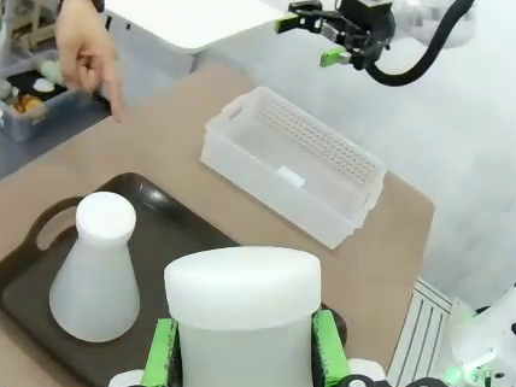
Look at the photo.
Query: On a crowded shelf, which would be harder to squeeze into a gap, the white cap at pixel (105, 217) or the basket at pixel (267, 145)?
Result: the basket
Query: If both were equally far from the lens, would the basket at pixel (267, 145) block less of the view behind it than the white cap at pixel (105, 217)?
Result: no
